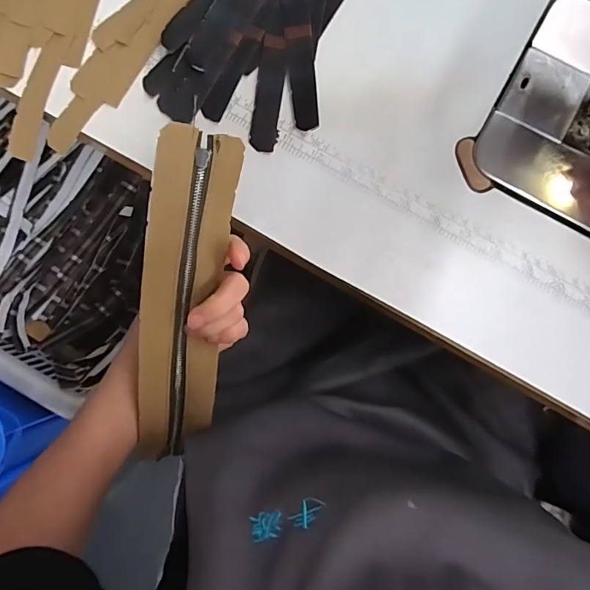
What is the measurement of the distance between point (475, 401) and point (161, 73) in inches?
17.88

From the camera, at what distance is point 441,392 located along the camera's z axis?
485 millimetres

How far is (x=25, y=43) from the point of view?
313 mm

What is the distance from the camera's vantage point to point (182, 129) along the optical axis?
0.23 m

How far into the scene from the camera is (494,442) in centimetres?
47.0

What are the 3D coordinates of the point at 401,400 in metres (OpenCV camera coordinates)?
(0.107, 0.105, 0.454)

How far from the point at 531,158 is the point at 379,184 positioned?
0.12 meters

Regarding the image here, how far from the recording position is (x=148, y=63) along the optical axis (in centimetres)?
31.8

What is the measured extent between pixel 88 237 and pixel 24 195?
98mm

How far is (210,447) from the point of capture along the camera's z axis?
28.1 centimetres

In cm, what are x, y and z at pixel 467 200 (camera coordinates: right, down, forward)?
(13.0, -7.3, 32.7)

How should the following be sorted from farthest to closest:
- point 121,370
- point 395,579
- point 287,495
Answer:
1. point 121,370
2. point 287,495
3. point 395,579

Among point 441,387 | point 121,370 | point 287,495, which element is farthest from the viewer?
point 441,387

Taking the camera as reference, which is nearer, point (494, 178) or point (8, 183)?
point (494, 178)

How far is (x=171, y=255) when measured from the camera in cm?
26.8

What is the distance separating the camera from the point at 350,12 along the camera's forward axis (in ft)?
1.08

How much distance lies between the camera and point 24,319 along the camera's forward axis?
1.541 ft

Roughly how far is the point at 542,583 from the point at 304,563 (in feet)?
0.37

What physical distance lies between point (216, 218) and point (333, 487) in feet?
0.57

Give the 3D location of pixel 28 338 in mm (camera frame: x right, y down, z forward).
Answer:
(-295, 47, 460)

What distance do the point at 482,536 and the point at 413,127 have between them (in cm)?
27.2

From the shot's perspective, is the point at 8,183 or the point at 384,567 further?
the point at 8,183

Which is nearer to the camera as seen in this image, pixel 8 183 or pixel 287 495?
pixel 287 495
